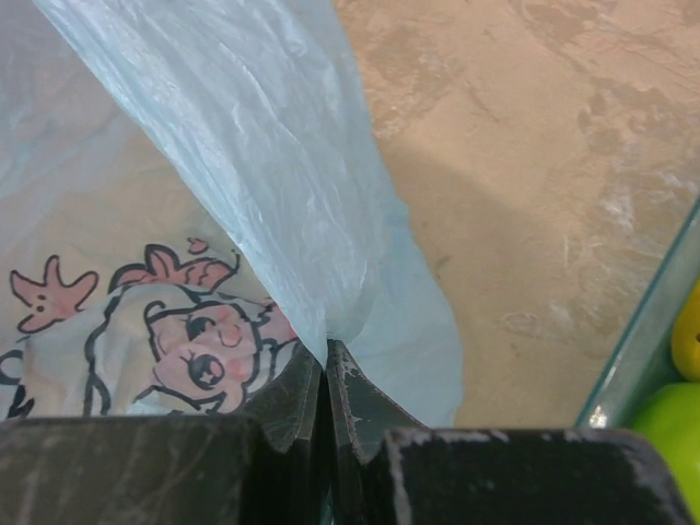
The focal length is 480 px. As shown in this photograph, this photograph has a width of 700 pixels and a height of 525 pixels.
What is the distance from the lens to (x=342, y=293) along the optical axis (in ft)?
0.478

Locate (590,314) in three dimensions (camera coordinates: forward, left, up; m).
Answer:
(0.282, -0.140, -0.031)

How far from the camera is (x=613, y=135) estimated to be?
11.67 inches

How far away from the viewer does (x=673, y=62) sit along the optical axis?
29.3cm

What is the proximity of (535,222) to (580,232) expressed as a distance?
2.6cm

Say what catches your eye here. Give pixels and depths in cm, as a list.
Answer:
- teal dish [669,284]: 20.0 cm

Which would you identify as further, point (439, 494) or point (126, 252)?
point (126, 252)

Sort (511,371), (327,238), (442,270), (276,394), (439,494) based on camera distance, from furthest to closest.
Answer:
(442,270) > (511,371) > (327,238) > (276,394) > (439,494)

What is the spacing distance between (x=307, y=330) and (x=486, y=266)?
0.201 m

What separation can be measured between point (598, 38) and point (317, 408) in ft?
1.062

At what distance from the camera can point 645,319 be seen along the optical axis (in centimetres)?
20.0

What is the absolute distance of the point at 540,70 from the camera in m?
0.319

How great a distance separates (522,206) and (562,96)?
76 mm

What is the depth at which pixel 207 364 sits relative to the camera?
30.6 cm

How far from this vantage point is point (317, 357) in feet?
0.403

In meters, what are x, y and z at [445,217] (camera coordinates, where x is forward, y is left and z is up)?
(0.322, -0.064, 0.030)

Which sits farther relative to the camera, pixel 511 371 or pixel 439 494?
pixel 511 371

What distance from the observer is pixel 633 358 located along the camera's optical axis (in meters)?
0.200
